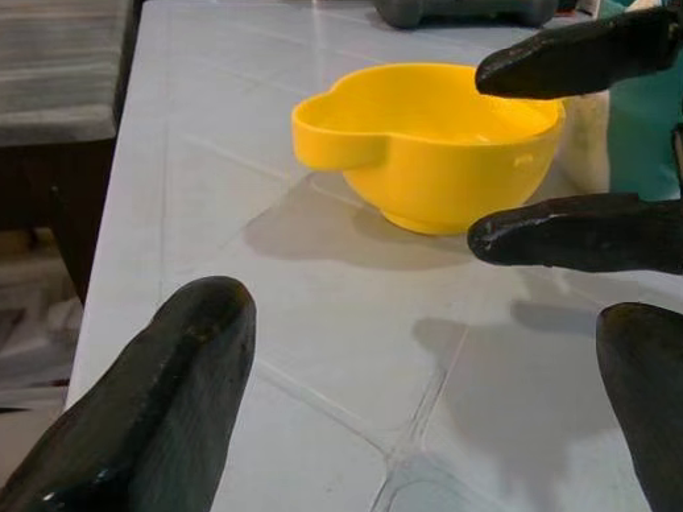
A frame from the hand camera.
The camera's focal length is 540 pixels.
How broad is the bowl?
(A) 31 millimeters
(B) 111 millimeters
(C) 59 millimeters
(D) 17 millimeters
(B)
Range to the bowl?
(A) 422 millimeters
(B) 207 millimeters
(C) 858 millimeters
(B)
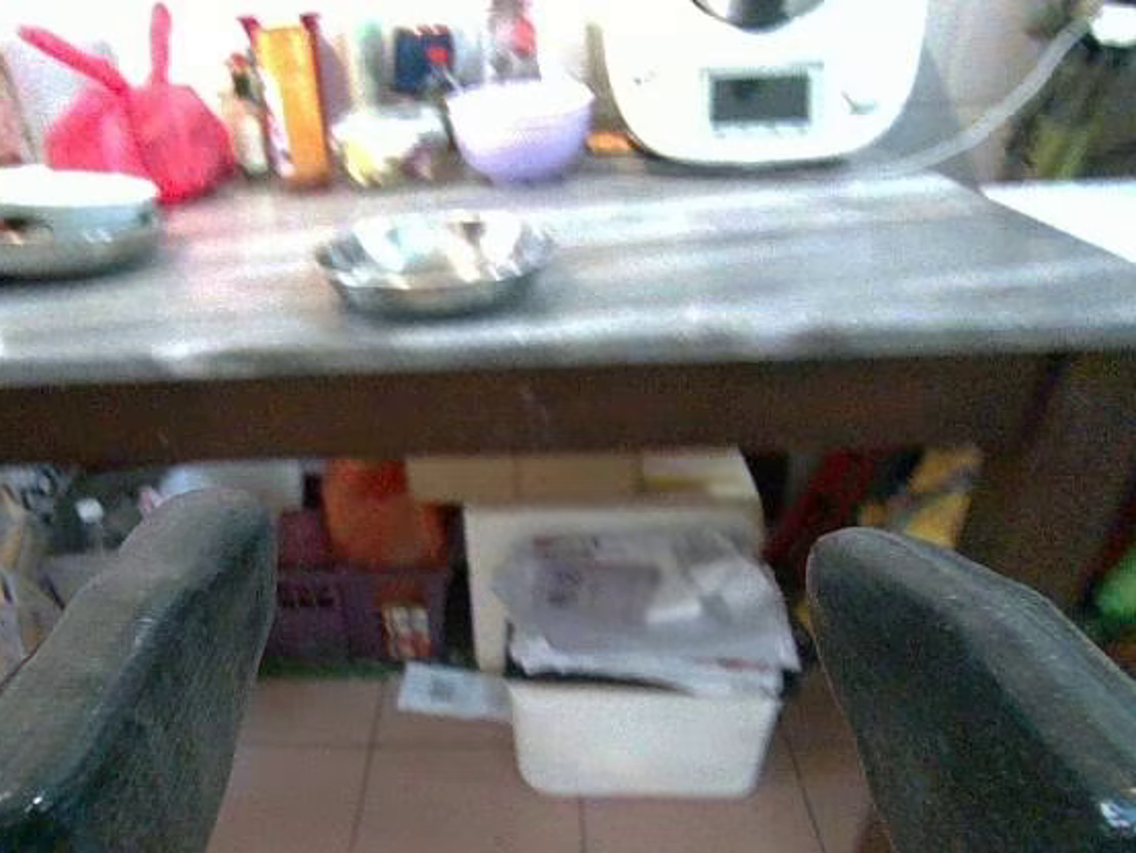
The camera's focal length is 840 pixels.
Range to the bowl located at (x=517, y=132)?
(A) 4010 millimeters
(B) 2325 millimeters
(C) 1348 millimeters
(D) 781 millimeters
(D)
